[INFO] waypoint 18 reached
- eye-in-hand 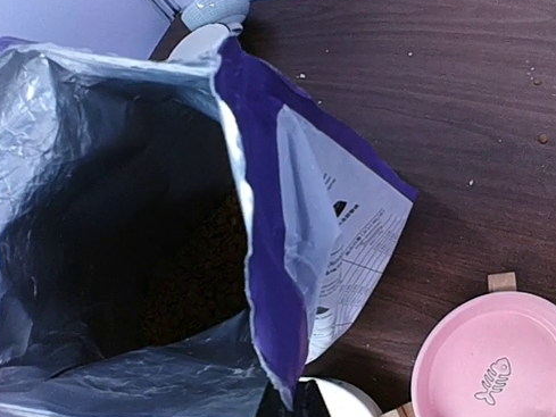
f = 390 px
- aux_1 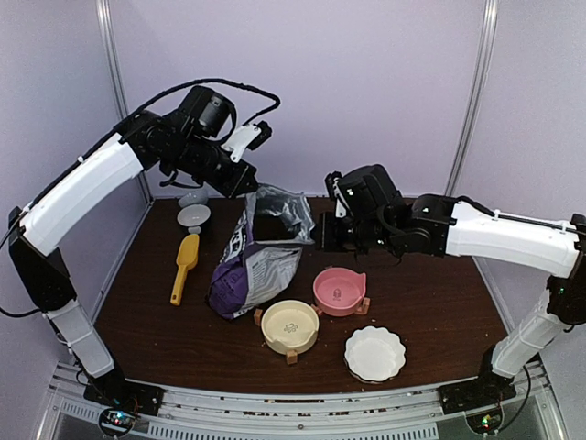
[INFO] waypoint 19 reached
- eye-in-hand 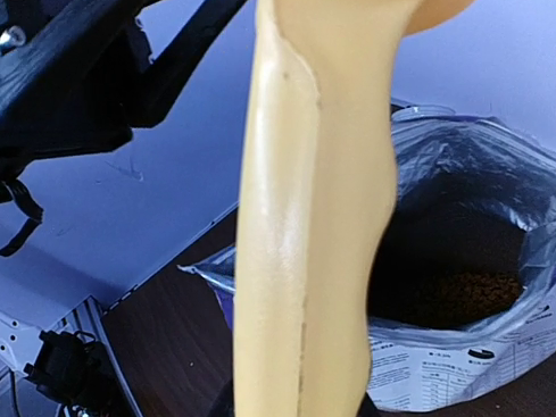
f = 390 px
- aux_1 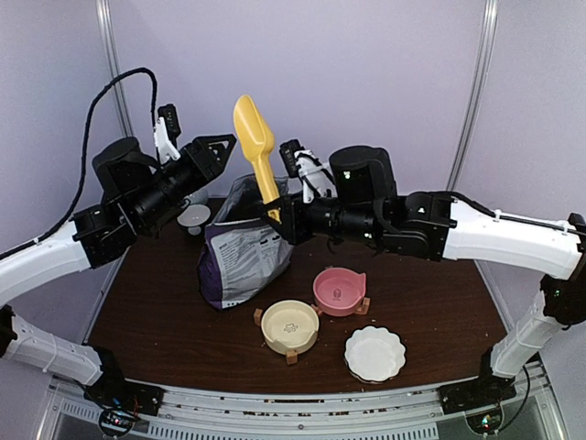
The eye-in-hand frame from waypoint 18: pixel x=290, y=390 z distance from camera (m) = 0.081
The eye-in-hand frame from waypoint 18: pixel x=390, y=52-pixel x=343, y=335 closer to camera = pixel x=343, y=335
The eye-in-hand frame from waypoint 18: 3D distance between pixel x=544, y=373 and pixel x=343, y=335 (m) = 0.173
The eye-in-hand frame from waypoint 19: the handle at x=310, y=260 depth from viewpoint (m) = 0.058
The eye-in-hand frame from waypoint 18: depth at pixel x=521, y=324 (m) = 0.238
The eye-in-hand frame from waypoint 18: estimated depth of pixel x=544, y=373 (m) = 0.217
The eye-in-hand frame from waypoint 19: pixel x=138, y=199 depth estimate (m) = 0.645
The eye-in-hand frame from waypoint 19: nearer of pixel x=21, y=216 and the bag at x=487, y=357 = bag at x=487, y=357
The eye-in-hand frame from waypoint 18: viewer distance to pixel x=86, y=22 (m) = 0.599
